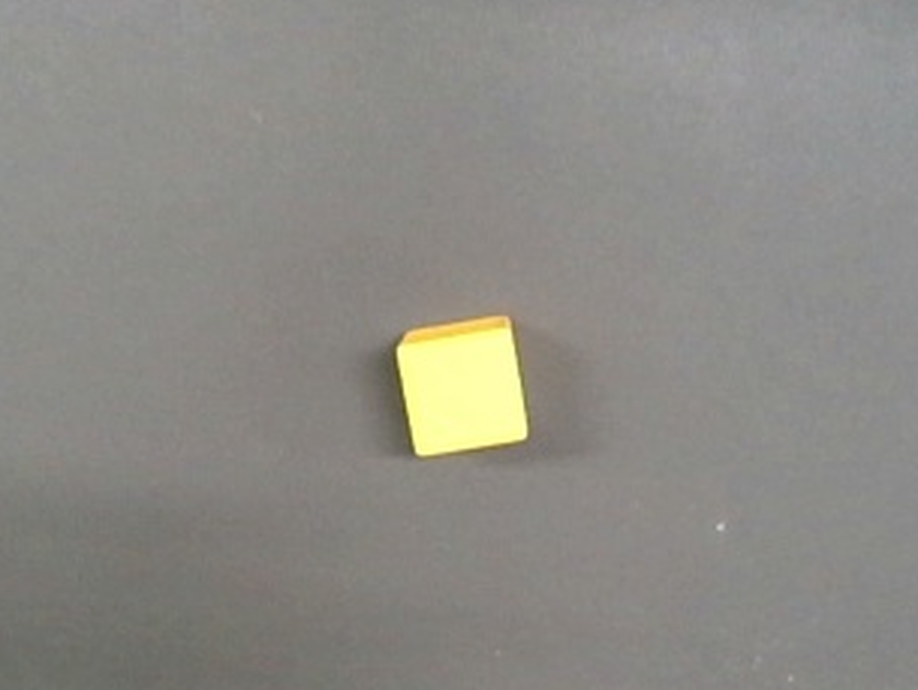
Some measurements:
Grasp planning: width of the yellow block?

The yellow block: about 0.05m.

